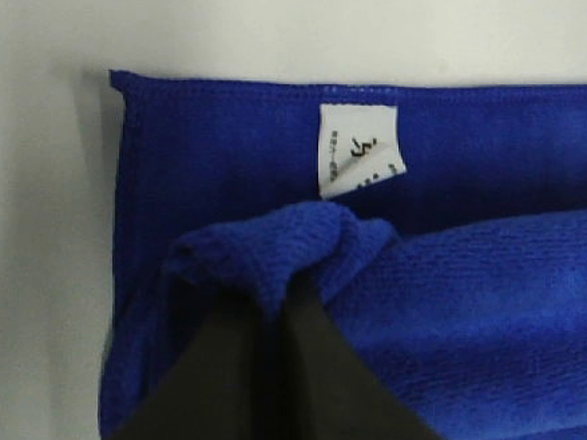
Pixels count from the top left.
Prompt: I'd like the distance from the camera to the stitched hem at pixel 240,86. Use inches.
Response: 7.0 in

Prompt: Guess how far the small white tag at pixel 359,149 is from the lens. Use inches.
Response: 7.7 in

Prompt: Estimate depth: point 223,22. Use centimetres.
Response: 17.7 cm

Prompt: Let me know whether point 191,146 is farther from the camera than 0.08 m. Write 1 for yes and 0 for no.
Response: 1

